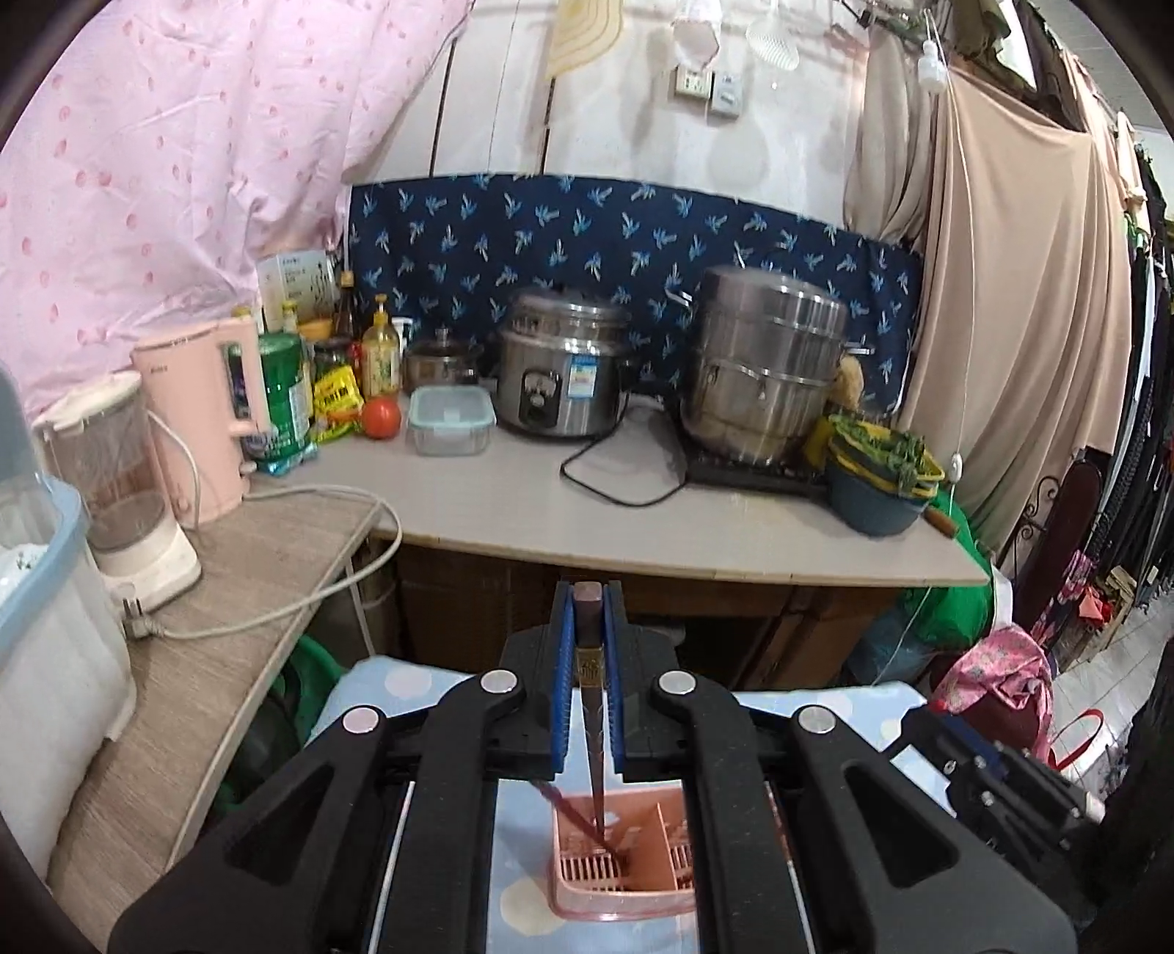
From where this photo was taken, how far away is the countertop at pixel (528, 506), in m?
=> It's about 0.642m away.
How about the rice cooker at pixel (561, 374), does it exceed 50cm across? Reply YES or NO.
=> NO
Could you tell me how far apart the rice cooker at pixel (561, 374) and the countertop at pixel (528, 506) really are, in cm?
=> Best guess: 24.9cm.
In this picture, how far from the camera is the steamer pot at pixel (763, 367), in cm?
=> About 66.8cm from the camera.
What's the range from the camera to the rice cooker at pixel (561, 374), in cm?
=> About 75.8cm from the camera.
